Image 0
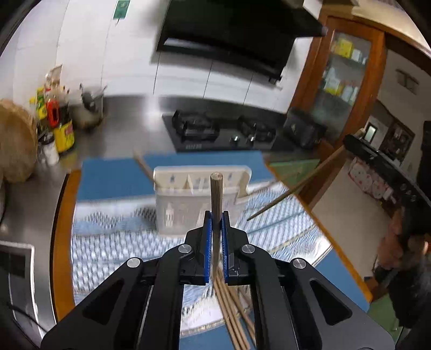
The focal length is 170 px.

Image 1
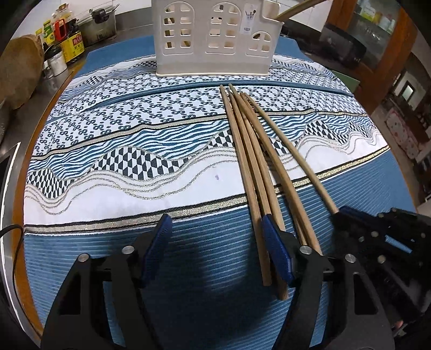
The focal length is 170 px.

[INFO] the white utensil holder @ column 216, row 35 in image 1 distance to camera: 16.8 centimeters.
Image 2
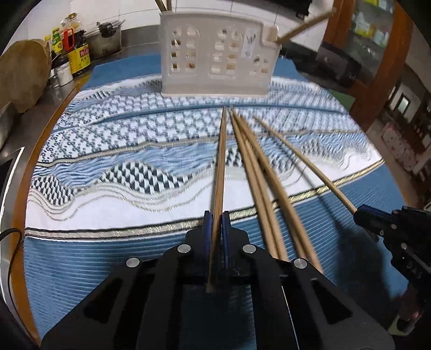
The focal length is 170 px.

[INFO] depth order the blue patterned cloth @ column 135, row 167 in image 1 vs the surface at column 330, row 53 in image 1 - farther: The surface at column 330, row 53 in image 1.
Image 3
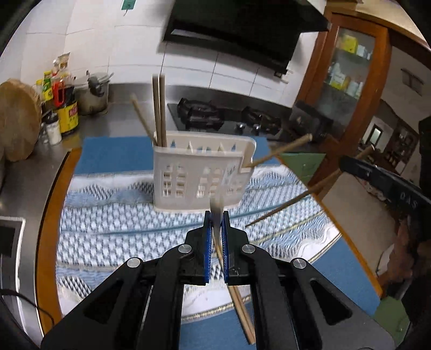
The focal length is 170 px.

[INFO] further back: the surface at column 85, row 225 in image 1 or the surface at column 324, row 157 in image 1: The surface at column 324, row 157 in image 1.
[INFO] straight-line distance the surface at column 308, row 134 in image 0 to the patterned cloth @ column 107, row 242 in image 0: 121.4 centimeters.
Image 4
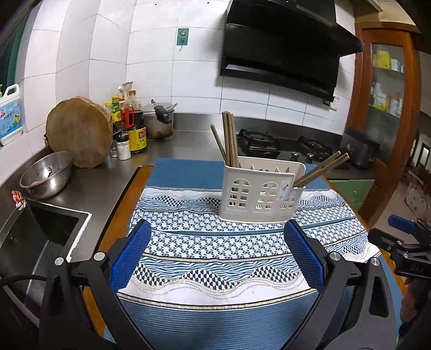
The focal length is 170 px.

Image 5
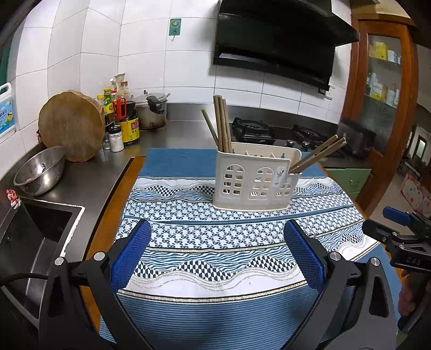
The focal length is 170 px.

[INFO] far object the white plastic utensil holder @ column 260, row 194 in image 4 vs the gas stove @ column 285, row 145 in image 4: The gas stove.
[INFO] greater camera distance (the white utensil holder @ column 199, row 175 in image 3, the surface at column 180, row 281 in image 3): The white utensil holder @ column 199, row 175 in image 3.
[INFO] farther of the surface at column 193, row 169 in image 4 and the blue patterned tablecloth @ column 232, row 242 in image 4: The surface at column 193, row 169 in image 4.
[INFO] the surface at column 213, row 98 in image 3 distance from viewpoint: 102.7 centimeters.
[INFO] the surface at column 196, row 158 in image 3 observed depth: 25.1 centimeters.
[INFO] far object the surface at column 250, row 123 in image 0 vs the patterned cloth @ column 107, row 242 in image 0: The surface at column 250, row 123 in image 0.
